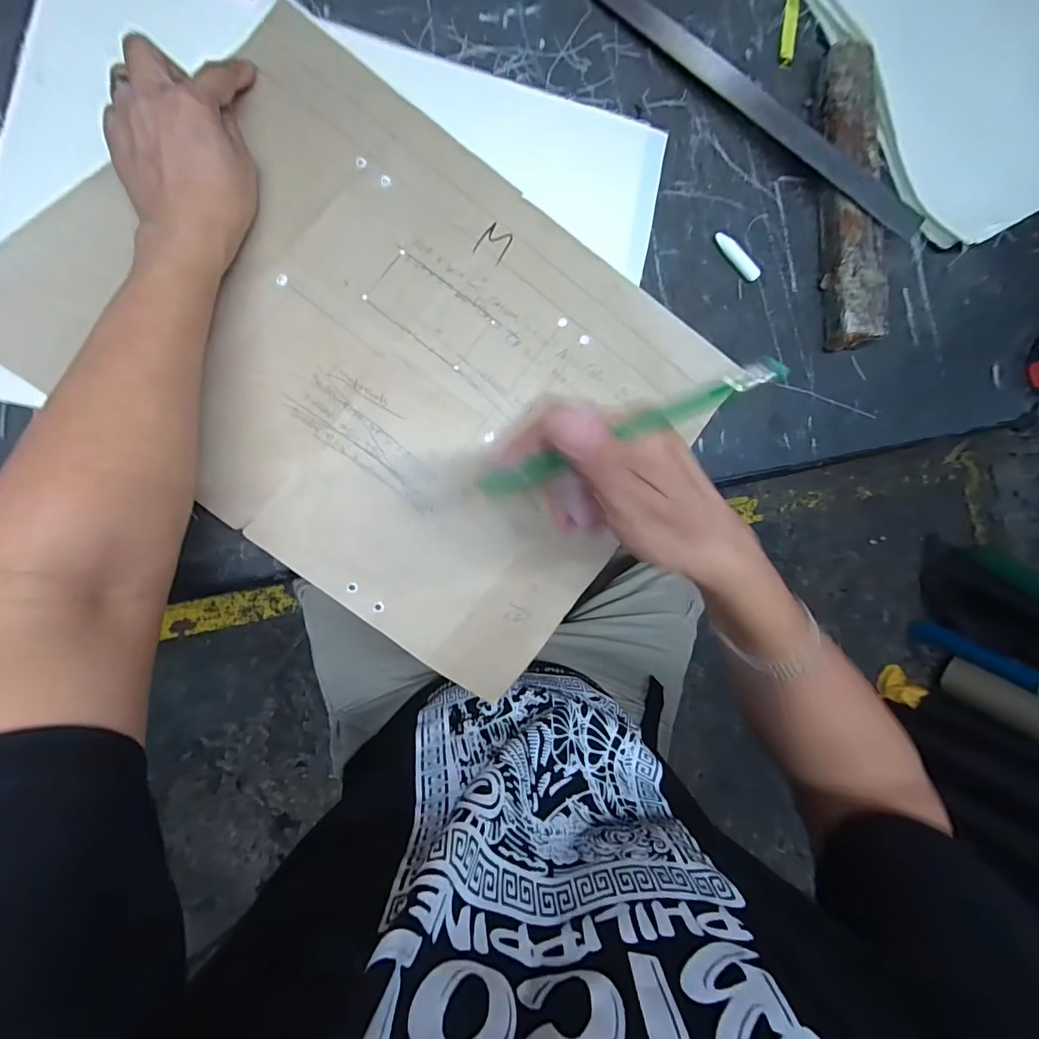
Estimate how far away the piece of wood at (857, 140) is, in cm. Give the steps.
Edge pixels: (851, 40), (855, 347)
True span ≈ 27.4 cm
Span in the image = sqrt((855 - 851)^2 + (347 - 40)^2) = 307 px
Focal length ≈ 460 px
Distance = focal length * true span / span in the image = 460 * 27.4 / 307 = 41.1 cm
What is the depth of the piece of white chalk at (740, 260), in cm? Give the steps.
Edge pixels: (716, 232), (756, 280)
True span ≈ 5.5 cm
Span in the image = sqrt((756 - 716)^2 + (280 - 232)^2) = 62 px
Distance = focal length * true span / span in the image = 460 * 5.5 / 62 = 40.8 cm
